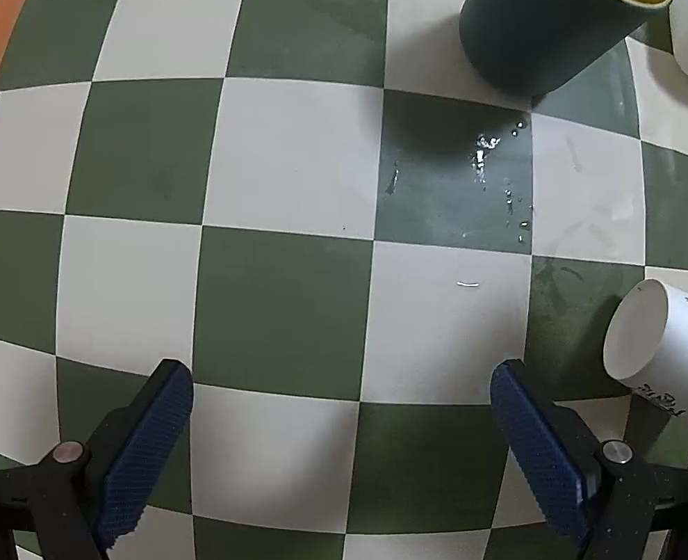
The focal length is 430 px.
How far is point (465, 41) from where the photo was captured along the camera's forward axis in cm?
18.4

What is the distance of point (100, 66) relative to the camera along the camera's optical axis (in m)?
0.188

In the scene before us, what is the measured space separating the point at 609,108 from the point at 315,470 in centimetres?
25.8

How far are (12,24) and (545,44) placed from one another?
0.321 meters

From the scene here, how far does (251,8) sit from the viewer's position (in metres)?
0.192

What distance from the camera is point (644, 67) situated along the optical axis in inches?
8.04

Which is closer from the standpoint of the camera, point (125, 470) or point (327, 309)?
point (125, 470)

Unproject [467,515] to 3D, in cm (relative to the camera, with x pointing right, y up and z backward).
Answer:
(6.6, -12.8, -19.9)

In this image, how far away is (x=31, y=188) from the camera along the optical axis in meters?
0.187

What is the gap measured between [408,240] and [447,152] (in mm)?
48

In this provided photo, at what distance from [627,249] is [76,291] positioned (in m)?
0.299

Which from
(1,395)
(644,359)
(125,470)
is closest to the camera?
(125,470)

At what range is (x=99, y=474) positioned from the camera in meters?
0.069

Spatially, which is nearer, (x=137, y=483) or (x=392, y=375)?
(x=137, y=483)

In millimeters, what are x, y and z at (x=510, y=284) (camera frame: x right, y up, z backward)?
(82, -3, -199)

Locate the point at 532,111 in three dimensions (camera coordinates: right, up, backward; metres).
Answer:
(0.102, 0.088, -0.200)

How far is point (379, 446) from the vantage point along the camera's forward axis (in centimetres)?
19.7

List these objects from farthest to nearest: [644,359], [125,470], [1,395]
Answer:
[1,395], [644,359], [125,470]

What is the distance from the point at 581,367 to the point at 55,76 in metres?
0.341

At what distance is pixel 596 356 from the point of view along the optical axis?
20.2 cm

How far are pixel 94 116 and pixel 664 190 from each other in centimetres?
33.5

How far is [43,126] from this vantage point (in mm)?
187
